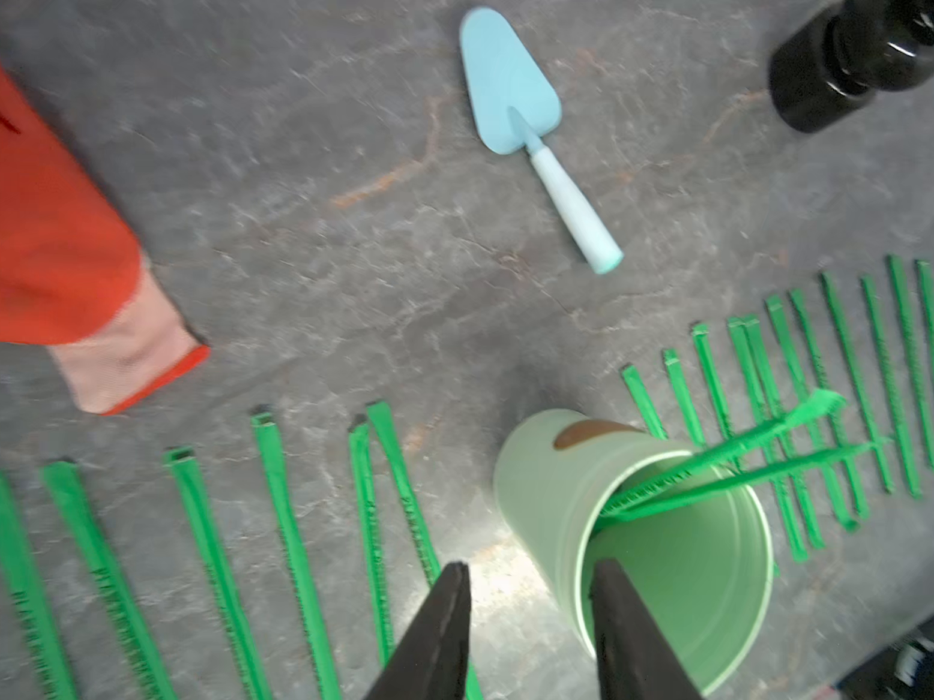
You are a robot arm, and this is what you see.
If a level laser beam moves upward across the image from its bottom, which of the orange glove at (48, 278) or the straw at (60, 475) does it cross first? The straw.
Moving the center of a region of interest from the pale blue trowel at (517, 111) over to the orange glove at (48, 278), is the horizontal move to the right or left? Left.
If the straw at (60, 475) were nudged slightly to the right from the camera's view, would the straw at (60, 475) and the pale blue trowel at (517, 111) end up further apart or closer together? Closer together.
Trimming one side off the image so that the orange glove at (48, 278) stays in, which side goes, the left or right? Right.
